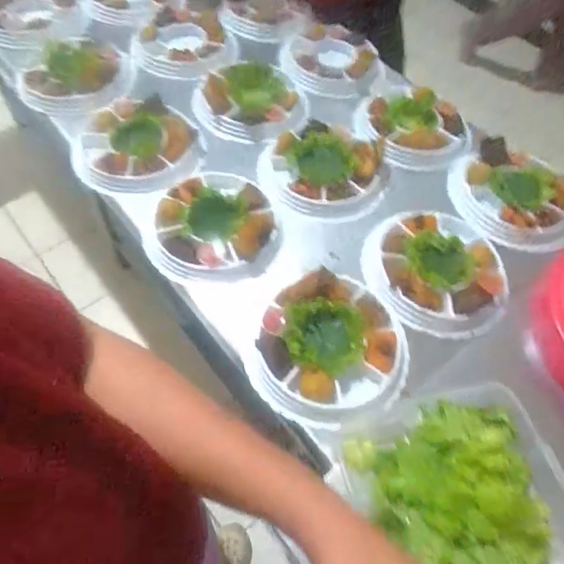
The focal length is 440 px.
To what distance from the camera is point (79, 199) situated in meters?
1.922

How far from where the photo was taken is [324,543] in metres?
0.274

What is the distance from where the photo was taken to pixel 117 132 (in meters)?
0.794

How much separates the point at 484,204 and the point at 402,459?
48.8 centimetres

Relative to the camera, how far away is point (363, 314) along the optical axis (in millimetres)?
625

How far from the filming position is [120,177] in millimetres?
747

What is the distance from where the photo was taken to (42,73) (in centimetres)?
89.9

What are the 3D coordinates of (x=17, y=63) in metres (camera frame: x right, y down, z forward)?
(-0.581, -0.480, 0.969)

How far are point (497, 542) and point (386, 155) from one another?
2.074 feet

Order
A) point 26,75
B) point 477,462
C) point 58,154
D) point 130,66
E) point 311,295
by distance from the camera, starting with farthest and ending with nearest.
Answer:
point 58,154 > point 130,66 > point 26,75 > point 311,295 > point 477,462

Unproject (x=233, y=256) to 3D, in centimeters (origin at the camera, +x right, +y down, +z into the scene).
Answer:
(-7.4, -3.9, 67.1)

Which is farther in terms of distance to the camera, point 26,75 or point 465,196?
point 26,75

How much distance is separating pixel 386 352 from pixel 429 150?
43.4 centimetres

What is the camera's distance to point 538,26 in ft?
7.564

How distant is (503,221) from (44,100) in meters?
0.876

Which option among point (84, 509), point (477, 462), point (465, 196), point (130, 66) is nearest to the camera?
point (84, 509)

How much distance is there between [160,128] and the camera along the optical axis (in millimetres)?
783

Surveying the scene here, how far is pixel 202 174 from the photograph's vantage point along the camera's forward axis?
767 millimetres

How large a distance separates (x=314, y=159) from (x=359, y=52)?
344 millimetres

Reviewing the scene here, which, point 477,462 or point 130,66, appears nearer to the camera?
point 477,462

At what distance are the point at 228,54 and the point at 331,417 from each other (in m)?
0.761

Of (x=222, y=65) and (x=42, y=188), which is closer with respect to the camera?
(x=222, y=65)

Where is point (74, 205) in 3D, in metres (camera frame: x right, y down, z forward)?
(-0.908, -0.335, 1.937)
